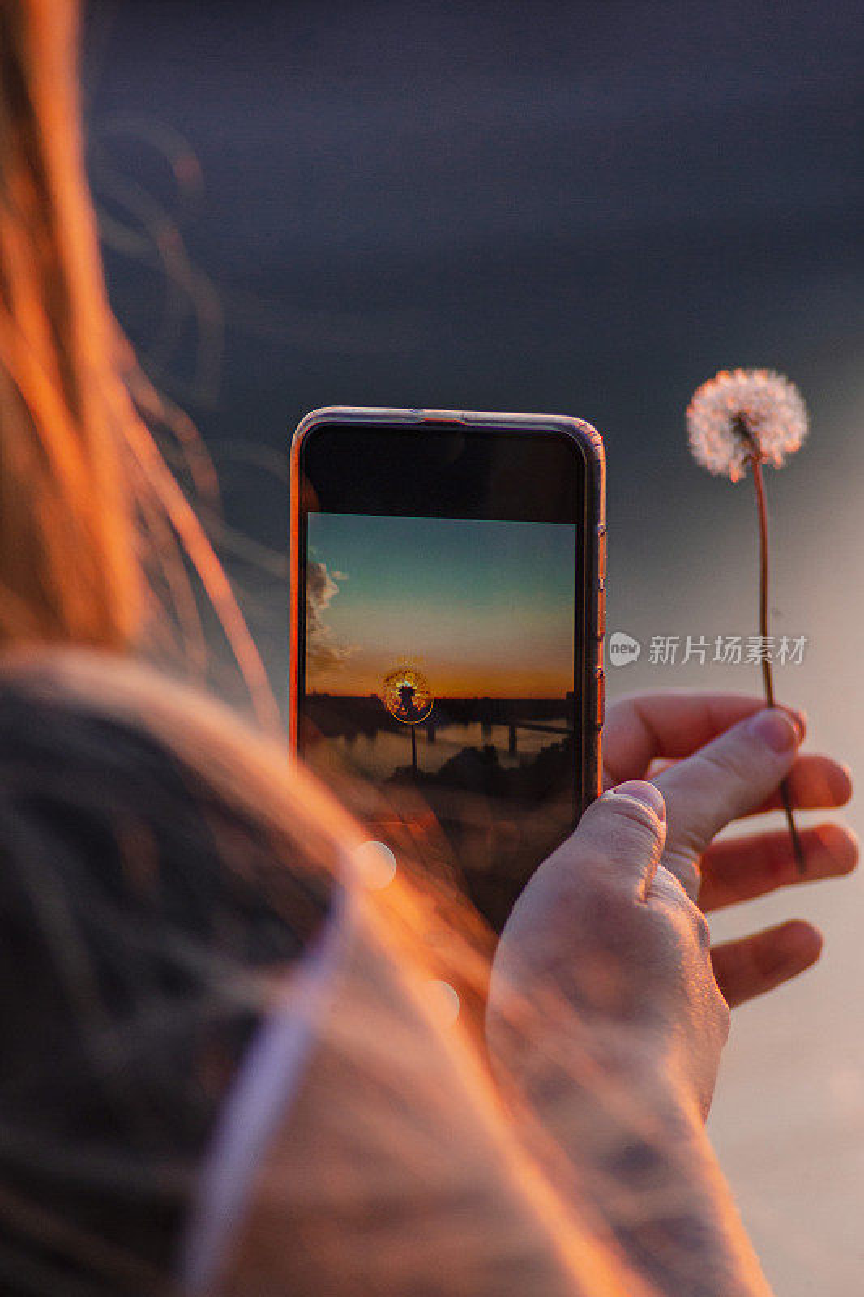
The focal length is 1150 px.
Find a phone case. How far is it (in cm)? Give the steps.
Pixel: (590, 542)
Edges: (328, 406), (603, 672)
Apparent size = sqrt((603 - 328)^2 + (672 - 406)^2) = 383 px
Actual size ≈ 8.6 cm
Depth = focal length * actual size / apparent size = 1150 * 8.6 / 383 = 25.8 cm
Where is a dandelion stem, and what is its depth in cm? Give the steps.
Pixel: (764, 639)
Edges: (754, 451), (799, 873)
Apparent size = sqrt((799 - 754)^2 + (873 - 451)^2) = 424 px
Actual size ≈ 12.3 cm
Depth = focal length * actual size / apparent size = 1150 * 12.3 / 424 = 33.4 cm
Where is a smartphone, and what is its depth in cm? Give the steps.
Pixel: (449, 626)
Edges: (425, 412), (498, 928)
Apparent size = sqrt((498 - 425)^2 + (928 - 412)^2) = 521 px
Actual size ≈ 11.8 cm
Depth = focal length * actual size / apparent size = 1150 * 11.8 / 521 = 26.0 cm
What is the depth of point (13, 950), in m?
0.113
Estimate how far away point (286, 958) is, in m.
0.116
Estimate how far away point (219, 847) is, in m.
0.118
